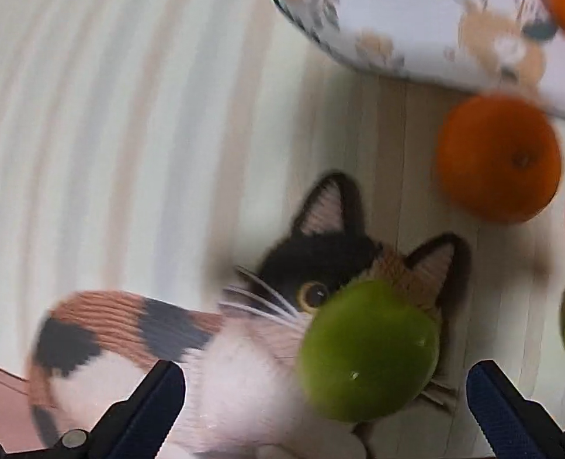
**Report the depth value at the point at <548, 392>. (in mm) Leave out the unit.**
148

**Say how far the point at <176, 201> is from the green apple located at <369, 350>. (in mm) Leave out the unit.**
124

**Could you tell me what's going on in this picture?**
A round green fruit and an orange one sit on a pale striped surface with a calico cat picture on it, near a patterned white dish, with two dark gripper fingers at the bottom.

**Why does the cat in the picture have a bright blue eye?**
The cat's visible eye is actually amber, not blue.

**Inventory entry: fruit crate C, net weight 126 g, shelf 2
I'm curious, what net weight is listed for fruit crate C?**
The net weight listed for fruit crate C is 126 g.

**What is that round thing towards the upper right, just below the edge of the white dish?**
It's an orange citrus fruit, like a mandarin.

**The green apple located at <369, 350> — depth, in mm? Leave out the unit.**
120

